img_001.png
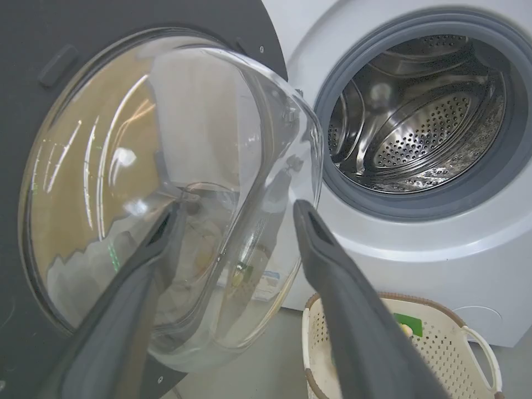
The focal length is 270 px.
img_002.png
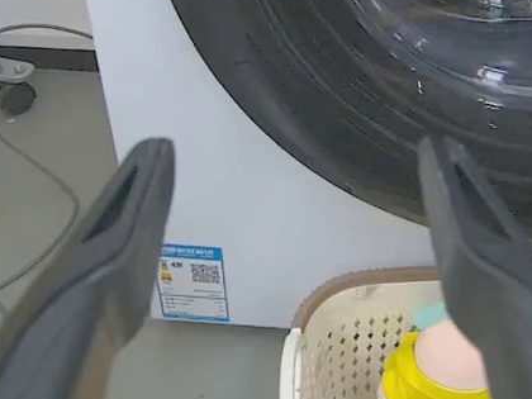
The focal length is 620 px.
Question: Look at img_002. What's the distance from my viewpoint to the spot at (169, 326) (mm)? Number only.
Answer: 710

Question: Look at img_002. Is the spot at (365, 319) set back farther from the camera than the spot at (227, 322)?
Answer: No.

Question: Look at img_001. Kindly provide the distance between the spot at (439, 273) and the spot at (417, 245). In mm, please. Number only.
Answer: 71

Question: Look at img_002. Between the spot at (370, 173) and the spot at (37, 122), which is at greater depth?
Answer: spot at (37, 122)

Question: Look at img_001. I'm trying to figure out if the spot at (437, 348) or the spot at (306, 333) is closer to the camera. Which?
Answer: spot at (306, 333)

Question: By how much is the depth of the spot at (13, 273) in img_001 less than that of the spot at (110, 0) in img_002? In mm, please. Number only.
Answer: 280

